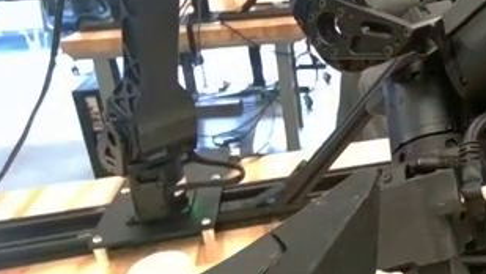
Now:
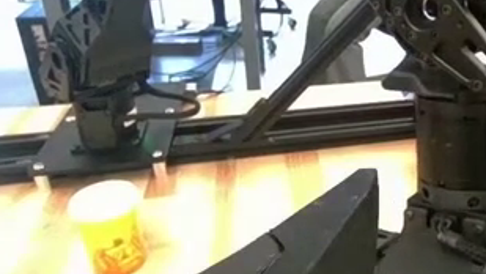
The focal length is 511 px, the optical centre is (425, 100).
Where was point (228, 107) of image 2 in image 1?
[271, 170]
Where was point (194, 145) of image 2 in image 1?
[240, 210]
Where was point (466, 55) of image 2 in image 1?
moved
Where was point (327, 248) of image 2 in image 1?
on the gripper
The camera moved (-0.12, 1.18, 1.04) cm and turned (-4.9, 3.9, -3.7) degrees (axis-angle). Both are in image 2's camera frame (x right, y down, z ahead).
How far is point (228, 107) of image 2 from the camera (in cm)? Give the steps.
In image 1: (271, 170)
Lens distortion: small
With the camera's turn undone = (271, 170) rotated by (4.9, -3.9, 3.7) degrees = (231, 116)
Shift in y = 116 - 107 = 9 px, too small to triangulate
Depth ≈ 66.8 cm
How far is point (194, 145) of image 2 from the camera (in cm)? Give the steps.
In image 1: (240, 210)
Lens distortion: small
With the camera's turn undone = (240, 210) rotated by (4.9, -3.9, 3.7) degrees = (197, 154)
Shift in y = 154 - 145 = 9 px, too small to triangulate
Depth ≈ 56.0 cm
